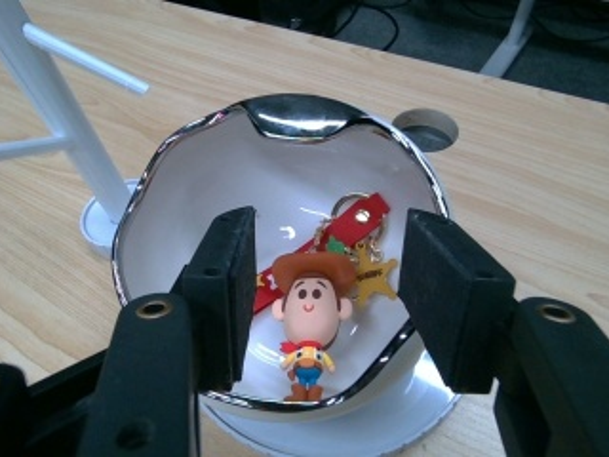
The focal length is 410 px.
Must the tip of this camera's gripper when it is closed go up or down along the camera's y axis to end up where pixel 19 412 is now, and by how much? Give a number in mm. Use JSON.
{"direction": "down", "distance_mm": 17}

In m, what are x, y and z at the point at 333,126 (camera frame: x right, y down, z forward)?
(0.011, -0.038, 0.154)

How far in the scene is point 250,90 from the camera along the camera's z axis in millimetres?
361

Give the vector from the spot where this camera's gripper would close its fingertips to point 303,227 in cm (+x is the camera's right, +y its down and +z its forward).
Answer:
(-0.7, -0.9, 10.8)

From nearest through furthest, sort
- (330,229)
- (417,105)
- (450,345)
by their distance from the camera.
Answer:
(450,345)
(330,229)
(417,105)

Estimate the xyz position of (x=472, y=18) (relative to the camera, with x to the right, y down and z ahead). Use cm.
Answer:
(63.9, -79.8, 157.4)

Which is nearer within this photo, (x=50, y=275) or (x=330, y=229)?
(x=330, y=229)

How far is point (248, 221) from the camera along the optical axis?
0.103 m

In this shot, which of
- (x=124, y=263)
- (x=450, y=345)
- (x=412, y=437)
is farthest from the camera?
(x=412, y=437)

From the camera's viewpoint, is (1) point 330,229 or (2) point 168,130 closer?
(1) point 330,229

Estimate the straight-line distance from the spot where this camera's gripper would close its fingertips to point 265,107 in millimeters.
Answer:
75

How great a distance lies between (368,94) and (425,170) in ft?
0.703

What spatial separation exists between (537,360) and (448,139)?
0.282 m

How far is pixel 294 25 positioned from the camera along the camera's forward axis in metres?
1.570

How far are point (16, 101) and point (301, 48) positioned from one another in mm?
275

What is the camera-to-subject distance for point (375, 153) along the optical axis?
18.4cm

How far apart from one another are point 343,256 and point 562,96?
0.255 meters

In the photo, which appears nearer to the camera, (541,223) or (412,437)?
(412,437)

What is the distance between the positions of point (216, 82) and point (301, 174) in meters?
0.200

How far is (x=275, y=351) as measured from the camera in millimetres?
196

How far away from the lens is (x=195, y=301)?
0.076 meters

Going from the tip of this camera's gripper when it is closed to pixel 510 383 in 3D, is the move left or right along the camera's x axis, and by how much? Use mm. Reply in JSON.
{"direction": "right", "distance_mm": 30}

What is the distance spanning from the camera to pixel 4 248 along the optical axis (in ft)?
0.913

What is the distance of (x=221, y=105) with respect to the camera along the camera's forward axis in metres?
0.353

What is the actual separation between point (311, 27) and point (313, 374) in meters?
1.636

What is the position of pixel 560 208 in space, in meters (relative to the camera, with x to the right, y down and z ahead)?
(0.162, -0.013, 0.263)

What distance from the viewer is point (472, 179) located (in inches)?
11.12
